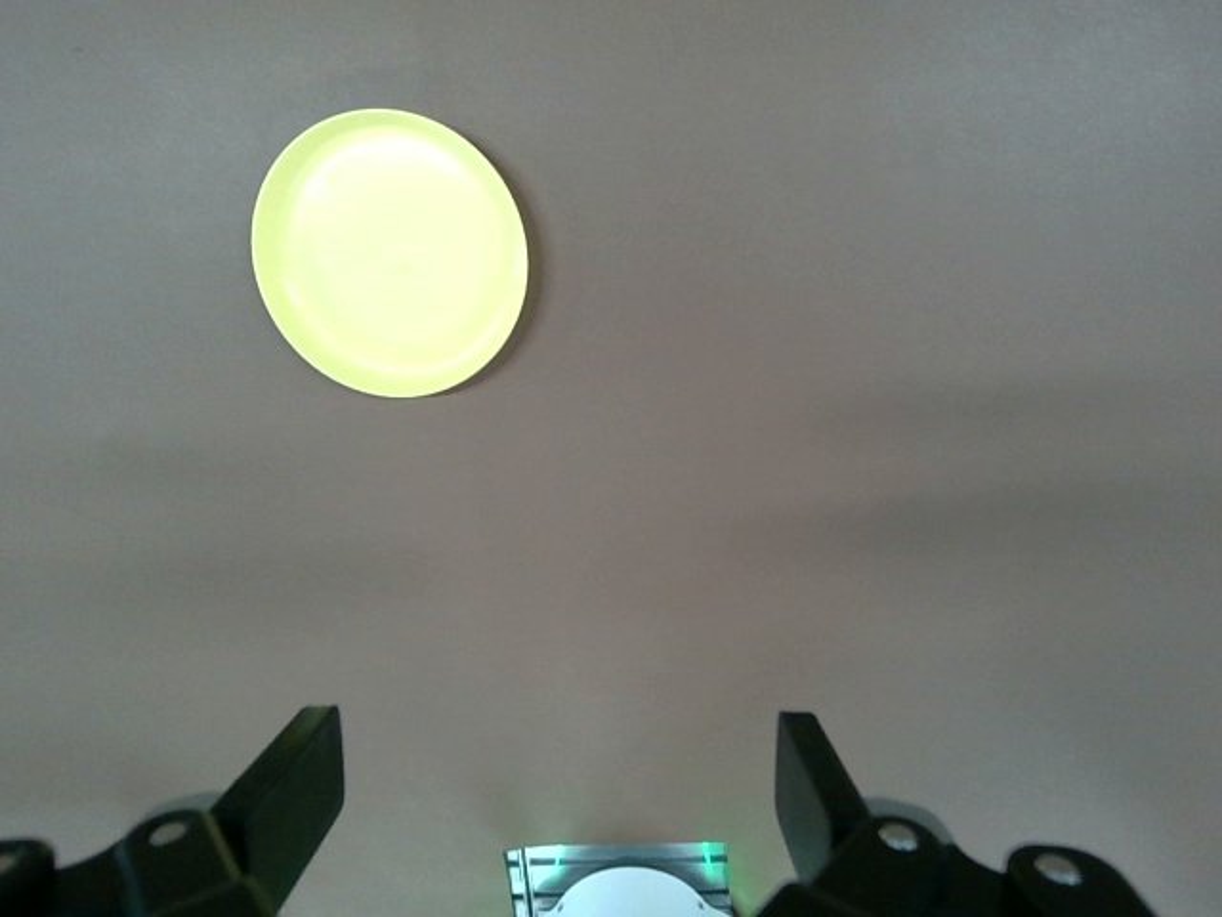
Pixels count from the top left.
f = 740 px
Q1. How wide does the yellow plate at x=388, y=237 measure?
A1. 18.4 cm wide.

